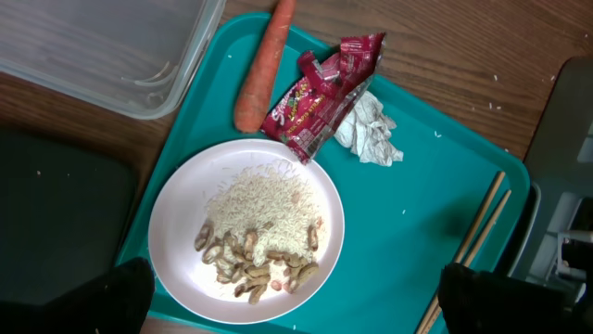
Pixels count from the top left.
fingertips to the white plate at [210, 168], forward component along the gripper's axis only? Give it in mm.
180
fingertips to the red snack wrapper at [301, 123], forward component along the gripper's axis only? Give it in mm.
203
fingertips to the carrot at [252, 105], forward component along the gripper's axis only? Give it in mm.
188
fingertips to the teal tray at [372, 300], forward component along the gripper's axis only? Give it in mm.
182
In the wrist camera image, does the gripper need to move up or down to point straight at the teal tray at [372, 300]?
down
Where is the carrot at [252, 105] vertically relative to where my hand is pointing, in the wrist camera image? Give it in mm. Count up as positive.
6
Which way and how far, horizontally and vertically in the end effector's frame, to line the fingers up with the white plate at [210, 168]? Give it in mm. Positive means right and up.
-80, -51
